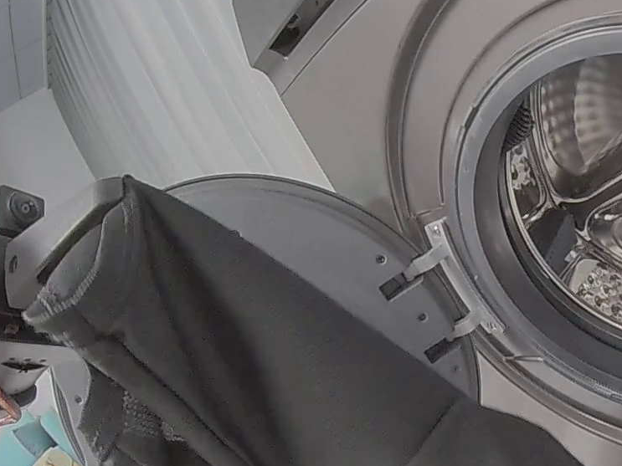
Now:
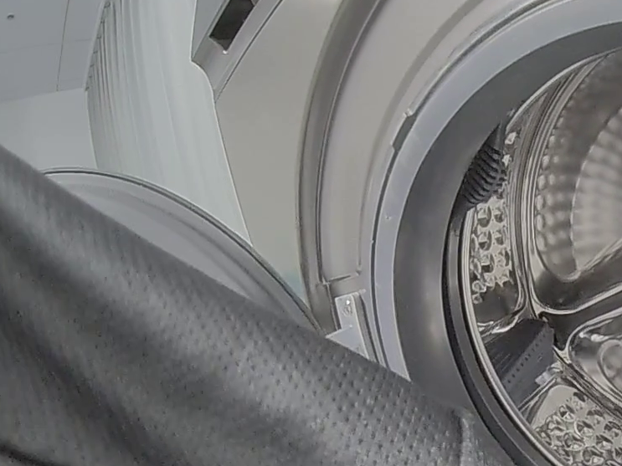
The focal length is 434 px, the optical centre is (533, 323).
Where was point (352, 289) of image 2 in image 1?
[437, 218]
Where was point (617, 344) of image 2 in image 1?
out of view
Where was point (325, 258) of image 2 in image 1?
[411, 198]
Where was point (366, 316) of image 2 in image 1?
[453, 236]
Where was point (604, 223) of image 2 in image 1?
[601, 120]
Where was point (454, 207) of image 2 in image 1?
[501, 151]
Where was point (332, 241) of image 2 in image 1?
[417, 189]
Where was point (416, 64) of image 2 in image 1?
[468, 72]
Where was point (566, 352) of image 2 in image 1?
[585, 232]
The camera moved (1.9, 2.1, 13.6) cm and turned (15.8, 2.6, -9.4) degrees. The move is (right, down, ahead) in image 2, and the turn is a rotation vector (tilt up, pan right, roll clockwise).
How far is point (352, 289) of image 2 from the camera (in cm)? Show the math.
Same point in image 1: (437, 218)
Lens distortion: too large to triangulate
Estimated depth ≈ 27.7 cm
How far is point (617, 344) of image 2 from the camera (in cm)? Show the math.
Same point in image 1: out of view, so can't triangulate
Estimated depth ≈ 52.5 cm
